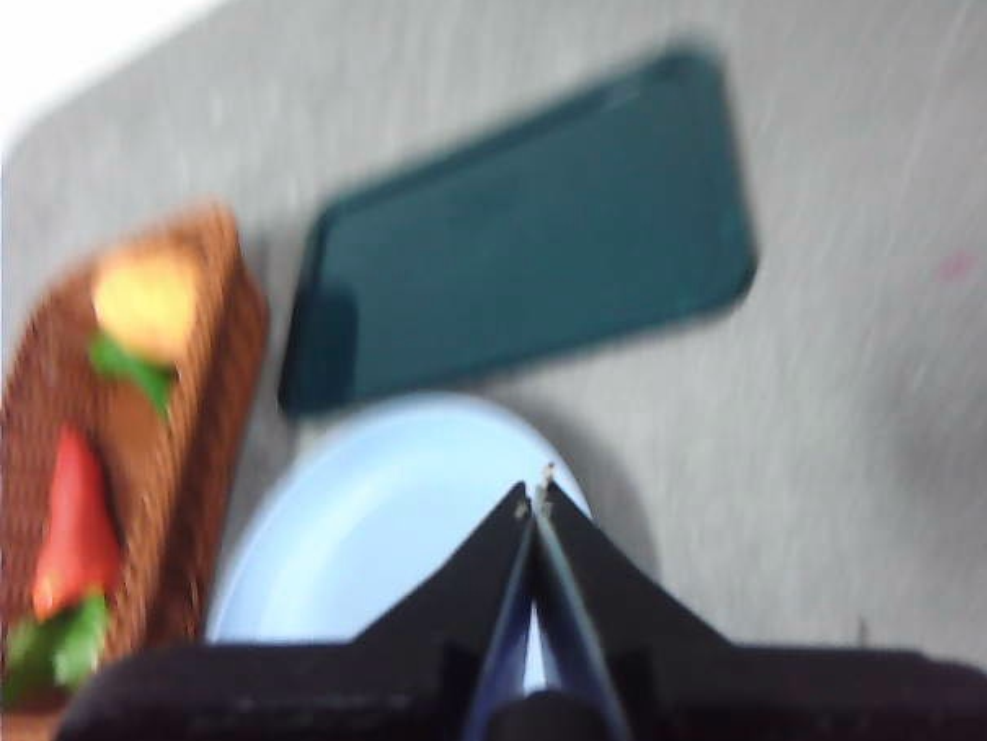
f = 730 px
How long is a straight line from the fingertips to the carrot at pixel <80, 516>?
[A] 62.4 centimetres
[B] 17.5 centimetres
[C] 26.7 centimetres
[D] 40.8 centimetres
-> D
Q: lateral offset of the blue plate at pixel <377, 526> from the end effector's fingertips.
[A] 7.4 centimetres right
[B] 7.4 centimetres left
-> B
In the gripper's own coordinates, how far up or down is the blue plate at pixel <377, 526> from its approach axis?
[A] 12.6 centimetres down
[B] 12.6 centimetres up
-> A
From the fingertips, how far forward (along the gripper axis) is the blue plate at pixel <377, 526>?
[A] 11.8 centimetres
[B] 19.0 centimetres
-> B
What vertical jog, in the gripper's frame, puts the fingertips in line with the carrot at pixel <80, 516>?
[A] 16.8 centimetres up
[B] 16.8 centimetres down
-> B
